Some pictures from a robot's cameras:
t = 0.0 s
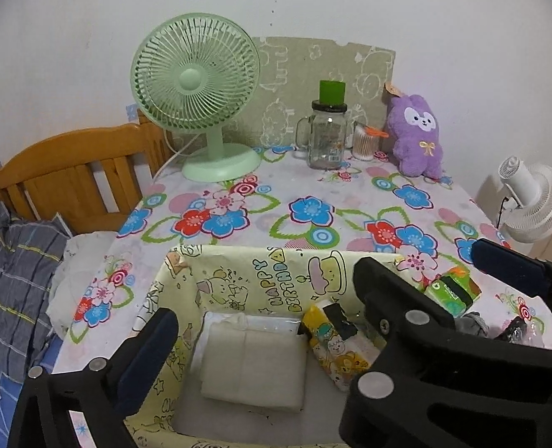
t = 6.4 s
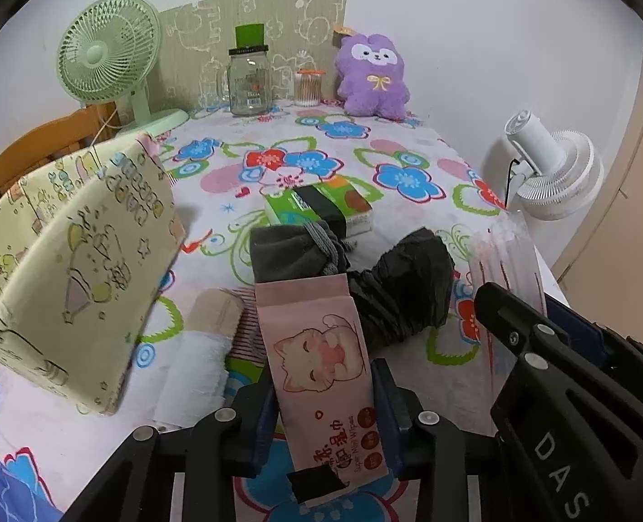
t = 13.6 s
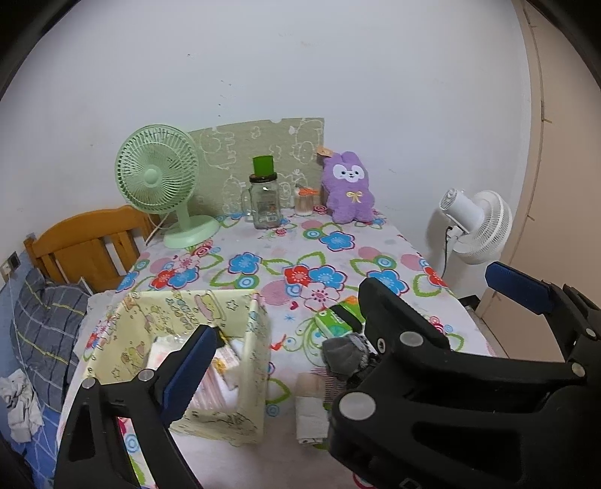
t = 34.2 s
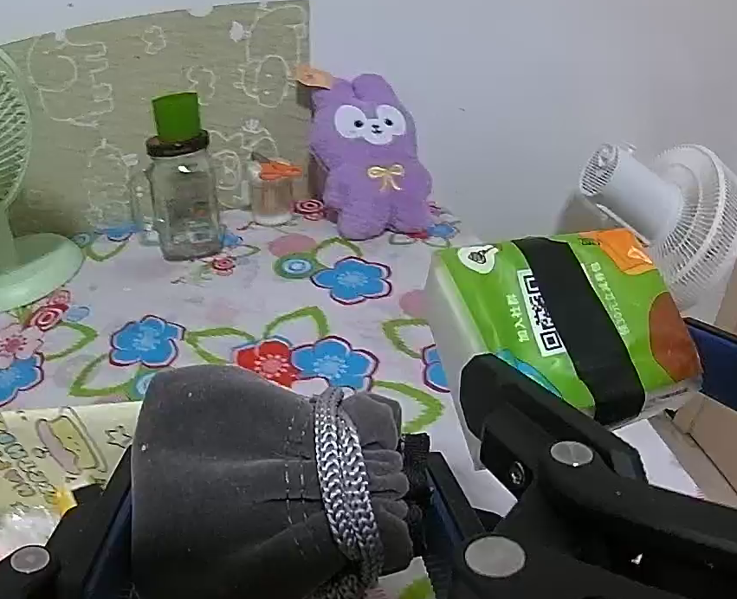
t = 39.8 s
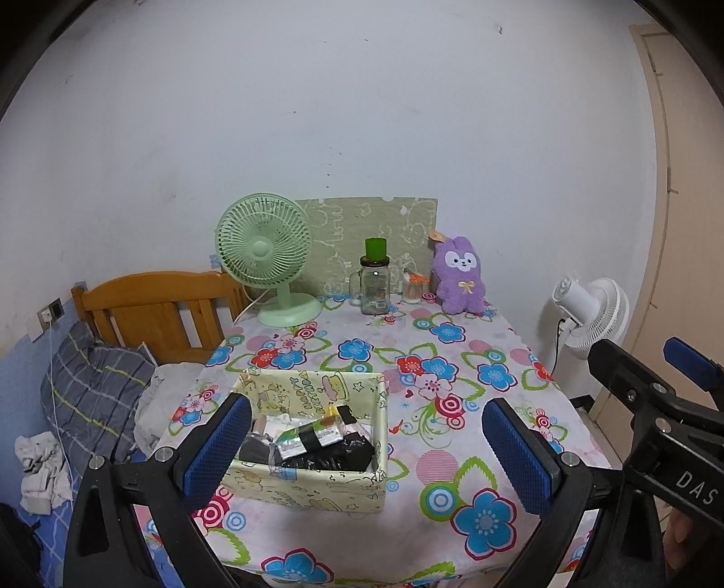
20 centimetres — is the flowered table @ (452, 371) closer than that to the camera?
no
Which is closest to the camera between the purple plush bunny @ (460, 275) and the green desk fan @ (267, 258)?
the green desk fan
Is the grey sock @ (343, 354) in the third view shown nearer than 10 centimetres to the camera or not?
no
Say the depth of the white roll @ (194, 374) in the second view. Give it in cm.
~12.1 centimetres
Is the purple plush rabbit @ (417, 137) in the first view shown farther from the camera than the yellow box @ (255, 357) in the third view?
yes
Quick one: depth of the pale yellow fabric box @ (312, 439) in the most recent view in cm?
~26.8 centimetres
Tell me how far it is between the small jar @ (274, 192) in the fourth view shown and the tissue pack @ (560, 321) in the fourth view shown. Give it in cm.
~55.6 centimetres
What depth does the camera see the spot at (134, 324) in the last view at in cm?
~80.9 centimetres
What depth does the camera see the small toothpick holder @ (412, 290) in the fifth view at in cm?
~74.6 centimetres
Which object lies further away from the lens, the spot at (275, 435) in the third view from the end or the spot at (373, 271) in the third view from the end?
the spot at (373, 271) in the third view from the end
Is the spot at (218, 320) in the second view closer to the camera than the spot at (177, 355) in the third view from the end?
no
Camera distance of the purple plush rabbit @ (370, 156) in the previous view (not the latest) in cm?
~62.0 centimetres
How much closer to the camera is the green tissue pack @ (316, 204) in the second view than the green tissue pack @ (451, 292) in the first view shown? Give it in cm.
3.6 centimetres
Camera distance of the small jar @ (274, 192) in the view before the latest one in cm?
~64.5 centimetres
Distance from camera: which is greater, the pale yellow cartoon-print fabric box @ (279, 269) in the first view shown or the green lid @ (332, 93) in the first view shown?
the green lid
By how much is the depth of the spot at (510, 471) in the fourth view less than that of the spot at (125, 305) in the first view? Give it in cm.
17.2 centimetres
